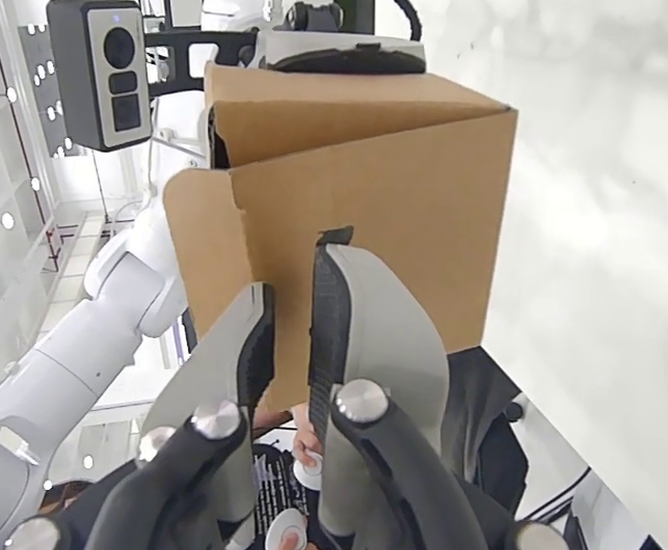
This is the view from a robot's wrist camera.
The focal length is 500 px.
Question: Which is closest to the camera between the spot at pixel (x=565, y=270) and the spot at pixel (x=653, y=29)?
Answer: The spot at pixel (x=653, y=29).

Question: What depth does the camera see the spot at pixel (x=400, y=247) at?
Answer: About 15.9 centimeters.

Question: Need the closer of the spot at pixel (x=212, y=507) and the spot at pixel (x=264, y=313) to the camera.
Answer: The spot at pixel (x=212, y=507).

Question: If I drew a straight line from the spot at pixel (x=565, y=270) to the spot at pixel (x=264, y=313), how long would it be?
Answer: About 28.8 centimeters.

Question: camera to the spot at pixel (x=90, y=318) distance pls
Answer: About 52.7 centimeters.

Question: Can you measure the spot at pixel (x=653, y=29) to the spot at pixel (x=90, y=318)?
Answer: About 54.1 centimeters.

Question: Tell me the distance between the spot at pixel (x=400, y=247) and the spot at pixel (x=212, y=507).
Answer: About 10.0 centimeters.

